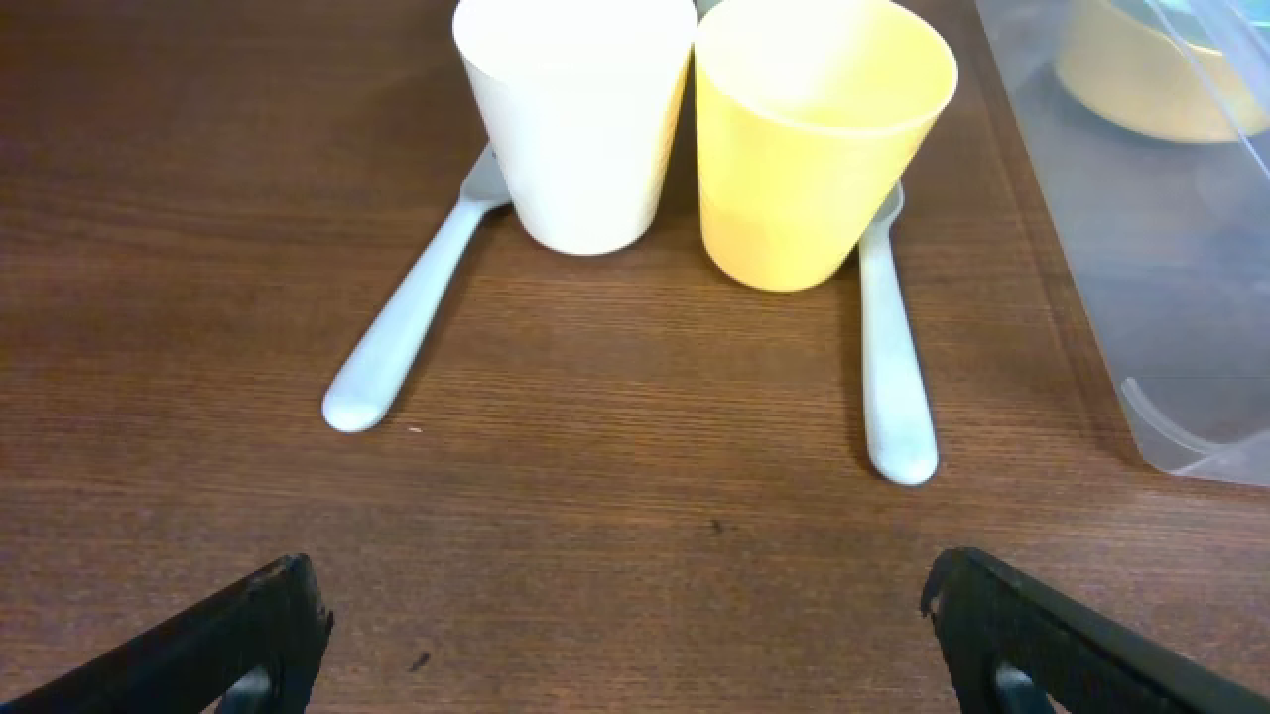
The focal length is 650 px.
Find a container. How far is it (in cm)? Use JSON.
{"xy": [1136, 76], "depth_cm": 26.9}
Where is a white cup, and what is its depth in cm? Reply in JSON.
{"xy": [592, 137], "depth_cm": 19.8}
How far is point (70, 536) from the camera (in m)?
0.195
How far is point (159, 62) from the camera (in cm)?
32.9
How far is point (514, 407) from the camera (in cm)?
22.0
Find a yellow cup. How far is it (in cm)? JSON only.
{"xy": [826, 72], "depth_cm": 22.3}
